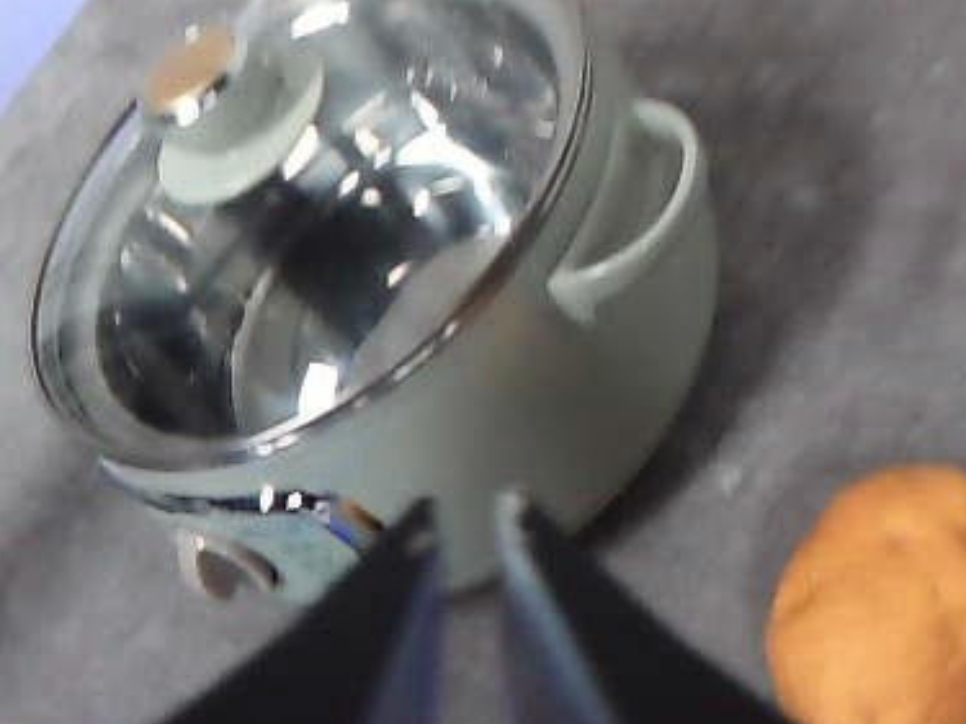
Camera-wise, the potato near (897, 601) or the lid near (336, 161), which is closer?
The potato

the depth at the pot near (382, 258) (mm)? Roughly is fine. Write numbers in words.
Five hundred eighteen millimetres

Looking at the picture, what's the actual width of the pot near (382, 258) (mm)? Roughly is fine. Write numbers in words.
Two hundred fifteen millimetres

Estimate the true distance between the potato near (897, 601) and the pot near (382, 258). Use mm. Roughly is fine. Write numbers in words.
Two hundred seventy-six millimetres

